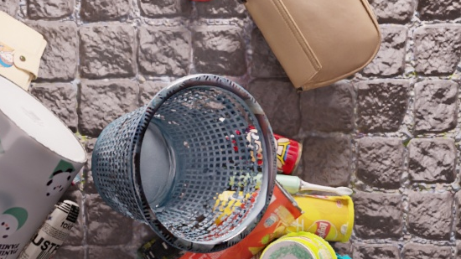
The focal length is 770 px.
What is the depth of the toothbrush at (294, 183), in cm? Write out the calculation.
Edge pixels: (256, 175), (350, 195)
Physical span across the line of sight: about 14.3 cm
Apparent span = sqrt((350 - 256)^2 + (195 - 175)^2) = 96 px
Depth = focal length * physical span / apparent span = 770 * 14.3 / 96 = 114.7 cm
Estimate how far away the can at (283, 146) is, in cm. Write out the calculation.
Edge pixels: (246, 139), (300, 159)
Physical span across the line of sight: about 8.6 cm
Apparent span = sqrt((300 - 246)^2 + (159 - 139)^2) = 58 px
Depth = focal length * physical span / apparent span = 770 * 8.6 / 58 = 114.2 cm
